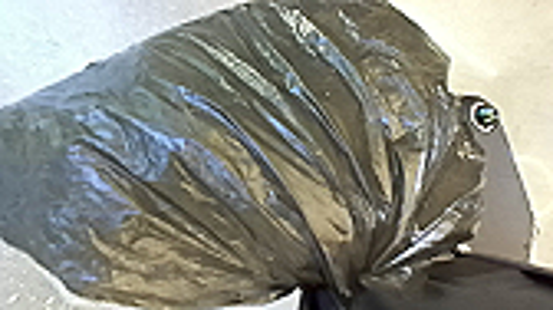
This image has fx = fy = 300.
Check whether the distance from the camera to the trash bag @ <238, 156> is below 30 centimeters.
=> Yes
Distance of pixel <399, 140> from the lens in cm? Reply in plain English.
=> Maybe 13.4 centimeters.
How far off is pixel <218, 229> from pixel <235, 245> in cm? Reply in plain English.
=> It comes to 1.0 centimeters.
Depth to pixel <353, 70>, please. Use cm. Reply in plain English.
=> It's roughly 14.3 centimeters from the lens.
